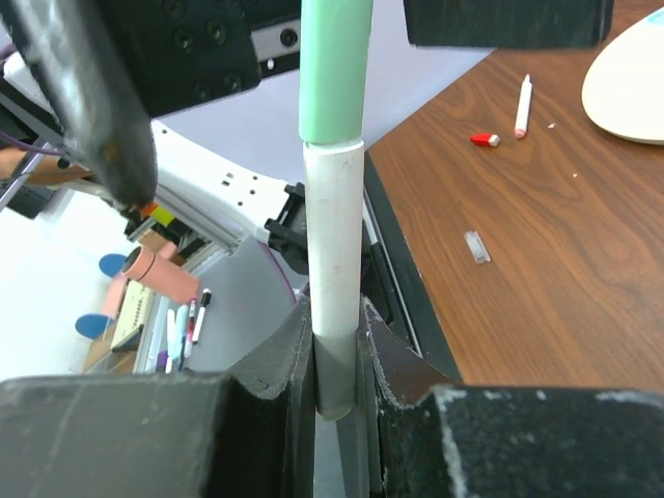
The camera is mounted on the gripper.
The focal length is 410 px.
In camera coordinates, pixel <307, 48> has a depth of 68mm.
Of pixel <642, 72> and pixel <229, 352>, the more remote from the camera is pixel <229, 352>.
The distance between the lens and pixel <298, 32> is 140mm.
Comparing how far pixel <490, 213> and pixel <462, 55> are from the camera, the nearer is pixel <490, 213>.
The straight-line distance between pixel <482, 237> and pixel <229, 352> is 418mm.
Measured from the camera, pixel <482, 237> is 454mm away.
